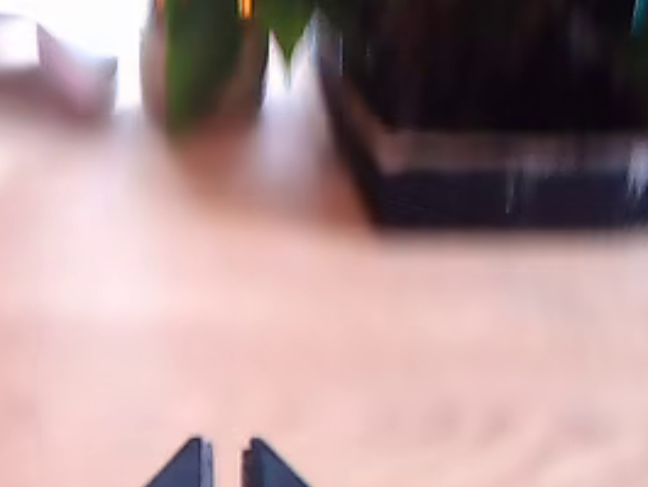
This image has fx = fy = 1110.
Along the viewing direction, how far away is the point at <89, 380>?
A: 36 cm
B: 66 cm
A: 36 cm
How far is the point at <534, 480> from me, looking through this camera?
A: 123 cm
B: 65 cm
C: 34 cm
C: 34 cm
Measure how much further back the point at <441, 123> is relative to the point at <262, 417>.
A: 4 cm
B: 8 cm
C: 16 cm
C: 16 cm
